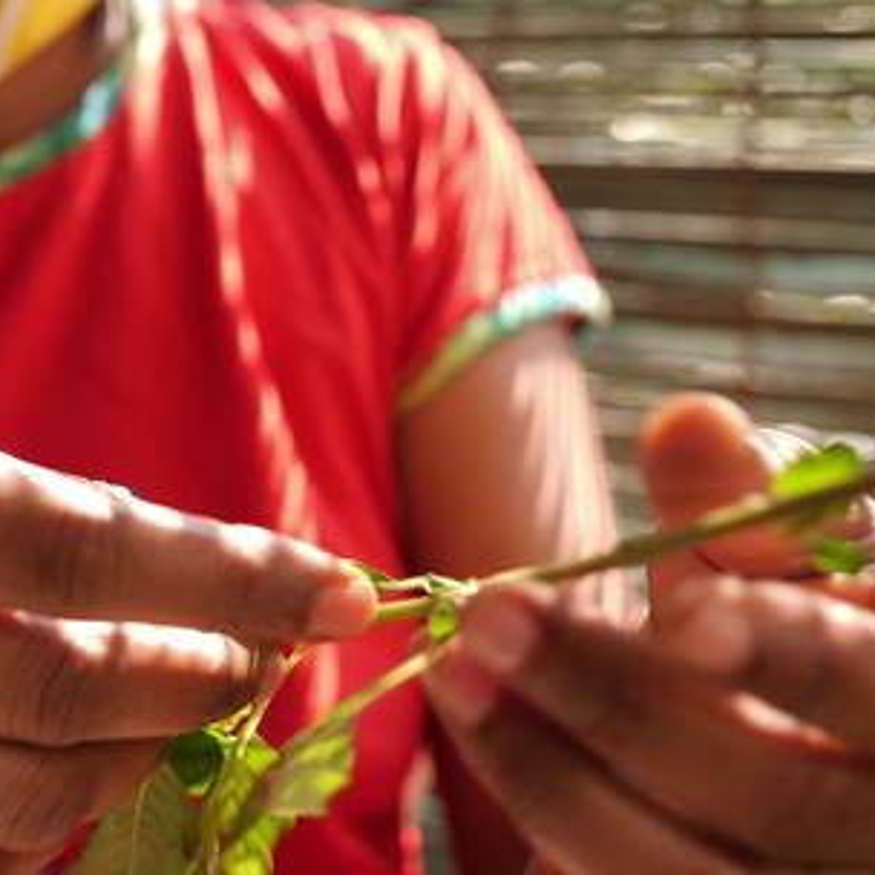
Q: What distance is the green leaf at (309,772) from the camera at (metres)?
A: 0.441
